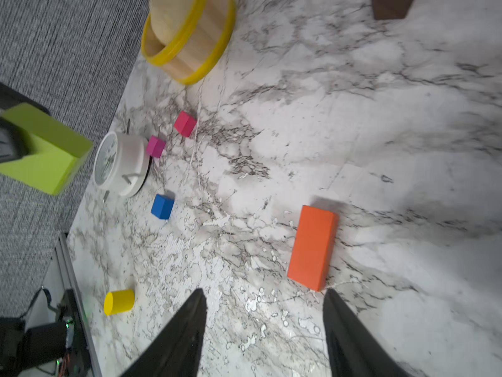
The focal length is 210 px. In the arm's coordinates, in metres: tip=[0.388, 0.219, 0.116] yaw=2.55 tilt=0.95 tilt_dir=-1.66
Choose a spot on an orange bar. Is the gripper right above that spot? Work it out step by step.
Orange bar: at (313, 246)
Spot straight below the gripper: (327, 281)
Error right in the picture: about -0.007 m
Error up in the picture: about 0.025 m
Picture right, in the arm's axes = (cos(yaw), sin(yaw)) = (cos(2.55), sin(2.55)) = (-0.830, 0.558)
Picture up, in the arm's axes = (-sin(yaw), cos(yaw)) = (-0.558, -0.830)
Move = error right * picture right + error up * picture up = -0.007 * (-0.830, 0.558) + 0.025 * (-0.558, -0.830) = (-0.008, -0.025) m
Target = tip + move = (0.388, 0.219) + (-0.008, -0.025) = (0.380, 0.194) m
Distance to move = sqrt((-0.008)^2 + (-0.025)^2) = 0.026 m
Lined up (within 0.02 m)? 0.026 >= 0.02, so no
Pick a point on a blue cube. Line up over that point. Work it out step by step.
Blue cube: at (162, 206)
Spot straight below the gripper: (327, 281)
Error right in the picture: about -0.237 m
Error up in the picture: about 0.084 m
Picture right, in the arm's axes = (cos(yaw), sin(yaw)) = (cos(2.55), sin(2.55)) = (-0.830, 0.558)
Picture up, in the arm's axes = (-sin(yaw), cos(yaw)) = (-0.558, -0.830)
Move = error right * picture right + error up * picture up = -0.237 * (-0.830, 0.558) + 0.084 * (-0.558, -0.830) = (0.150, -0.202) m
Target = tip + move = (0.388, 0.219) + (0.150, -0.202) = (0.538, 0.017) m
Distance to move = sqrt(0.150^2 + (-0.202)^2) = 0.252 m
Lined up to begin with (within 0.02 m)? 0.252 >= 0.02, so no
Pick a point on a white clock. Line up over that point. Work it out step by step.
White clock: at (119, 163)
Spot straight below the gripper: (327, 281)
Error right in the picture: about -0.326 m
Error up in the picture: about 0.157 m
Picture right, in the arm's axes = (cos(yaw), sin(yaw)) = (cos(2.55), sin(2.55)) = (-0.830, 0.558)
Picture up, in the arm's axes = (-sin(yaw), cos(yaw)) = (-0.558, -0.830)
Move = error right * picture right + error up * picture up = -0.326 * (-0.830, 0.558) + 0.157 * (-0.558, -0.830) = (0.183, -0.312) m
Target = tip + move = (0.388, 0.219) + (0.183, -0.312) = (0.571, -0.093) m
Distance to move = sqrt(0.183^2 + (-0.312)^2) = 0.362 m
Lined up to begin with (within 0.02 m)? 0.362 >= 0.02, so no
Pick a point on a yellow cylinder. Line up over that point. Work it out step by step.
Yellow cylinder: at (119, 302)
Spot straight below the gripper: (327, 281)
Error right in the picture: about -0.314 m
Error up in the picture: about -0.042 m
Picture right, in the arm's axes = (cos(yaw), sin(yaw)) = (cos(2.55), sin(2.55)) = (-0.830, 0.558)
Picture up, in the arm's axes = (-sin(yaw), cos(yaw)) = (-0.558, -0.830)
Move = error right * picture right + error up * picture up = -0.314 * (-0.830, 0.558) + (-0.042) * (-0.558, -0.830) = (0.284, -0.140) m
Target = tip + move = (0.388, 0.219) + (0.284, -0.140) = (0.672, 0.079) m
Distance to move = sqrt(0.284^2 + (-0.140)^2) = 0.317 m
Lined up to begin with (within 0.02 m)? 0.317 >= 0.02, so no
